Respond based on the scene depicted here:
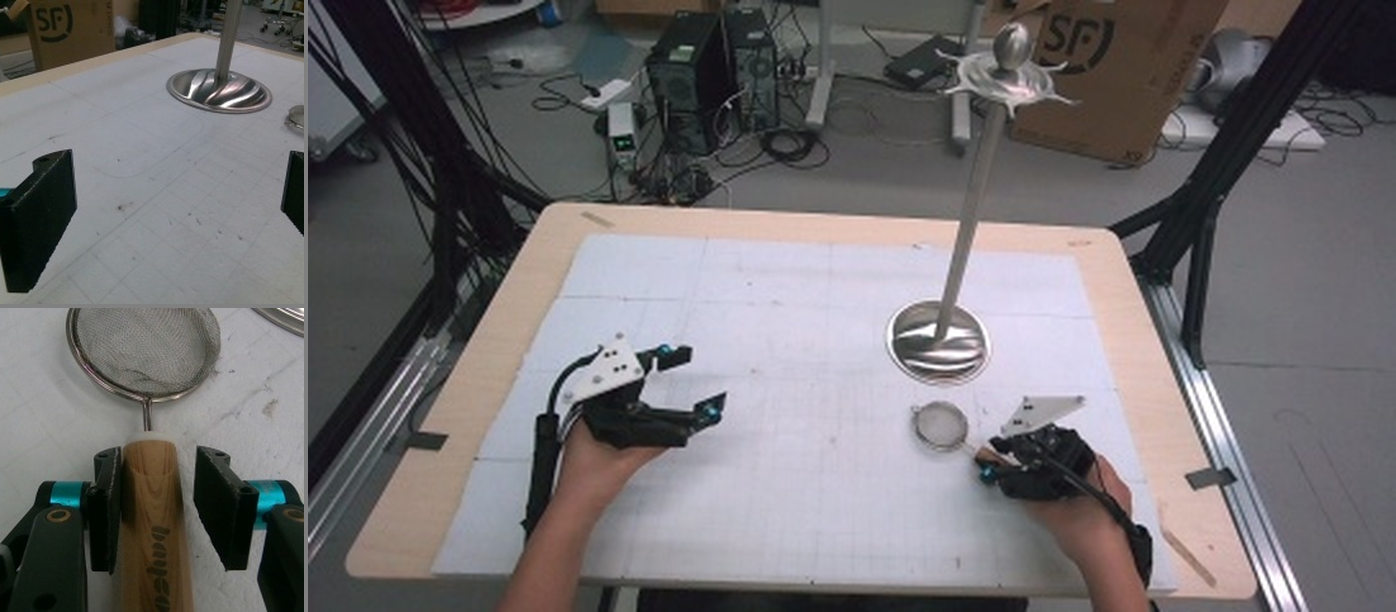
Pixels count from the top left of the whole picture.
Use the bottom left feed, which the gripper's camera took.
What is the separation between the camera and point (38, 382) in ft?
0.40

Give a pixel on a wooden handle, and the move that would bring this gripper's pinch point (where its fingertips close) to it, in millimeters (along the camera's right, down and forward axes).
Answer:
(153, 510), offset (1, 7, -29)

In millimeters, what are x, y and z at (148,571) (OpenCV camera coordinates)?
(-1, 32, 78)

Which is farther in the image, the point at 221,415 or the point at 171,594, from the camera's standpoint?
the point at 221,415

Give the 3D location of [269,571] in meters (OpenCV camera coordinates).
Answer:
(0.028, 0.027, 0.068)

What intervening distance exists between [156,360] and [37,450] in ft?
0.23

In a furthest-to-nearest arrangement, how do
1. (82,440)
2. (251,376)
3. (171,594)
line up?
(251,376)
(82,440)
(171,594)

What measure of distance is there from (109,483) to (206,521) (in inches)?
1.41

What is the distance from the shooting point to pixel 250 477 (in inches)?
4.80

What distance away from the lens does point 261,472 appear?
0.404 feet

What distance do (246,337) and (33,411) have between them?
0.11 m

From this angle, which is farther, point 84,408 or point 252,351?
point 252,351

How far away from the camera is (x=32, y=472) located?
110mm

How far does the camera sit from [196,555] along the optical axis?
0.360 ft

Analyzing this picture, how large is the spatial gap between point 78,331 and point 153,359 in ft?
0.12

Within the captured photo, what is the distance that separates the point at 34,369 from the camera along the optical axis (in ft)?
0.40

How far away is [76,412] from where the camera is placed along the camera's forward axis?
0.393ft

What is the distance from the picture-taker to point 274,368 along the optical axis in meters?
0.14
